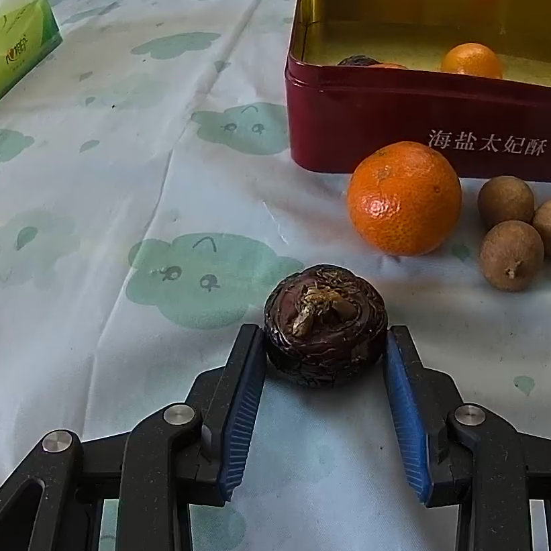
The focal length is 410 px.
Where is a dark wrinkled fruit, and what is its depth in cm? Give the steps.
Position in the image: (325, 318)
Edge pixels: (322, 264), (328, 386)
Apparent size = sqrt((328 - 322)^2 + (386 - 264)^2) = 122 px
Physical size ≈ 3.6 cm
Depth = focal length * physical size / apparent size = 410 * 3.6 / 122 = 12.1 cm
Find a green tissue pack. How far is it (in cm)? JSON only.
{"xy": [5, 30], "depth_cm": 23.3}
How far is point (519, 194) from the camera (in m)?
0.144
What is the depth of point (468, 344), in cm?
12.8
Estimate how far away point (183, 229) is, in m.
0.160
